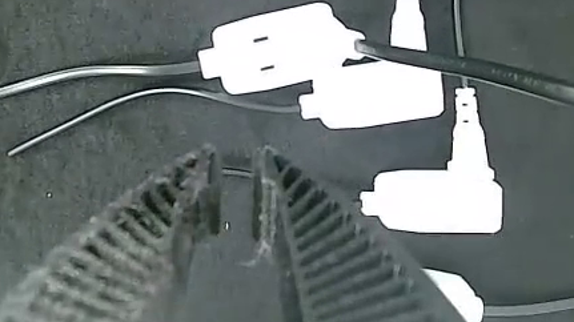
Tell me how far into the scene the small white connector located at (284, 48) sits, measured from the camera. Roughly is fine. 25 centimetres
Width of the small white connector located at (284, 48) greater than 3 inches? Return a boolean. False
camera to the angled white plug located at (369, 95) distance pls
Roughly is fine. 26 centimetres
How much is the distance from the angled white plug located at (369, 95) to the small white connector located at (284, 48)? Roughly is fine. 4 centimetres
